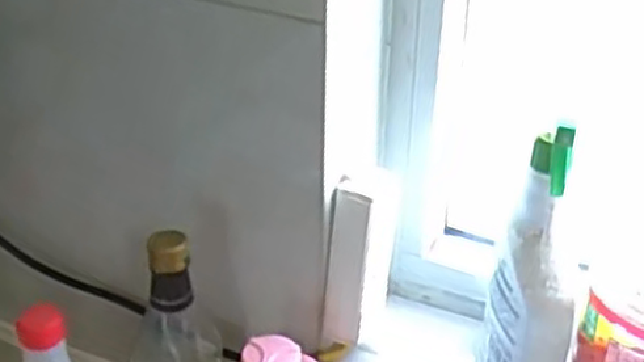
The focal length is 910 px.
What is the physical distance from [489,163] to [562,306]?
187 mm

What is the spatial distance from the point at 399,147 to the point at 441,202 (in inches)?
3.17

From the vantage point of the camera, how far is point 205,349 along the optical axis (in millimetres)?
725

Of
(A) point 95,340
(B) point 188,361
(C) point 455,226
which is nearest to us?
(B) point 188,361

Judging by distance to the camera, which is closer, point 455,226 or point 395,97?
point 395,97

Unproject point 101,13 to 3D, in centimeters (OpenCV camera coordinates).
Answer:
(-18.9, -14.4, 79.7)

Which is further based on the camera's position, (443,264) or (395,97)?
(443,264)

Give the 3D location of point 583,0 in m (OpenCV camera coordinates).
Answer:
(0.210, -0.145, 0.721)

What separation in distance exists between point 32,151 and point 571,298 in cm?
48.8

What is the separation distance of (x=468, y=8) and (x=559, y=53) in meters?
0.091

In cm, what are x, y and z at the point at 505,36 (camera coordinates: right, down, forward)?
(15.0, -11.8, 73.6)

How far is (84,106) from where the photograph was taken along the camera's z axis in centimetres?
81.7

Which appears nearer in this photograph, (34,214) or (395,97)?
(395,97)

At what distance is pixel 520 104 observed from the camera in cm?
75.7

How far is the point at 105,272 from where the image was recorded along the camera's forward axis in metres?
0.849

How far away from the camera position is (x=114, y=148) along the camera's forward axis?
32.77 inches

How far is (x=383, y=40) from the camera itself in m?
0.703

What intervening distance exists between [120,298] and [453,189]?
0.326 metres

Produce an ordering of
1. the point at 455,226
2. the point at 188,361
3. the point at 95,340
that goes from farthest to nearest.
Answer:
the point at 95,340 → the point at 455,226 → the point at 188,361

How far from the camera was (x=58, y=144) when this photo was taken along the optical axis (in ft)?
2.711

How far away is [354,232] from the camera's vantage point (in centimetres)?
67.7

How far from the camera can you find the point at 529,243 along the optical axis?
0.633m

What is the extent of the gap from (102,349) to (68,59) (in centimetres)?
28.6
